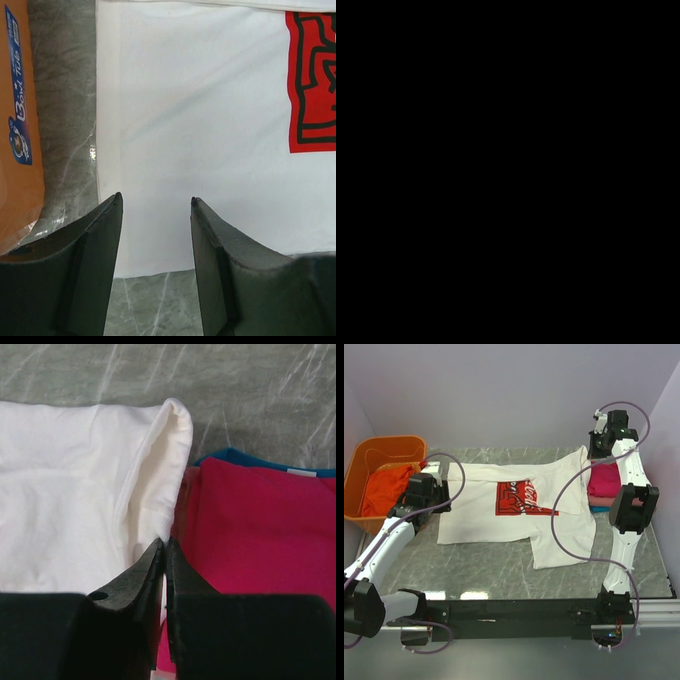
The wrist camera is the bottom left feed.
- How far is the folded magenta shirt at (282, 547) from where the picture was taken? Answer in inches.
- ~8.0 inches.
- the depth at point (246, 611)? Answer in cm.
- ~3.2 centimeters.
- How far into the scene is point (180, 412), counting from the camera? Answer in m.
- ~0.158 meters.
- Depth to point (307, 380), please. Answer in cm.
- ~24.1 centimeters.
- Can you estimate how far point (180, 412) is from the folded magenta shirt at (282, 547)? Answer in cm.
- ~12.3 centimeters.
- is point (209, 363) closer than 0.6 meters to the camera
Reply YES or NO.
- YES.
